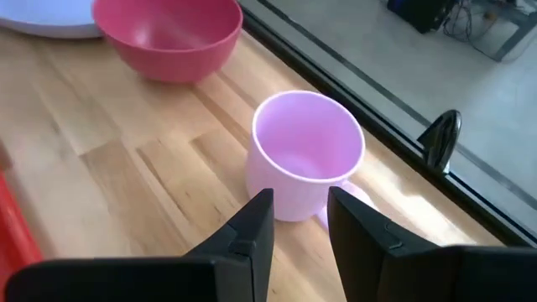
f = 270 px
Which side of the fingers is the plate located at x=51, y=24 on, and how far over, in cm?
left 26.1 centimetres
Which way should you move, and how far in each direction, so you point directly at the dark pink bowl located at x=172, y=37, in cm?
left 14.0 centimetres, then up 7.2 centimetres
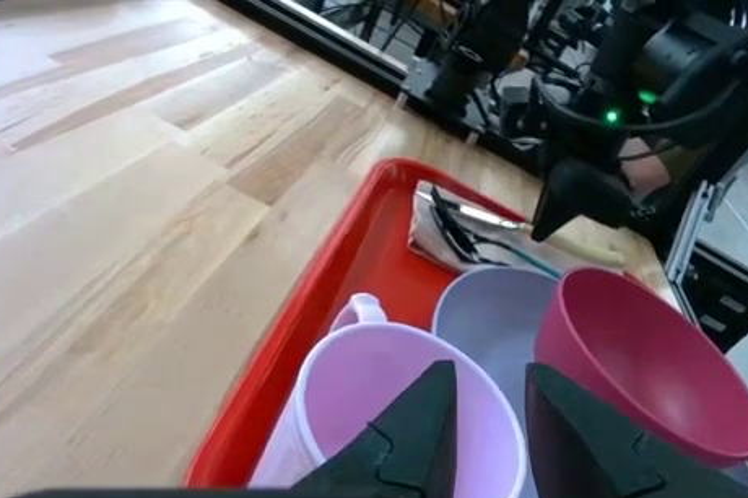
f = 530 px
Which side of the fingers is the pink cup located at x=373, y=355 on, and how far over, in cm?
left 4.2 centimetres
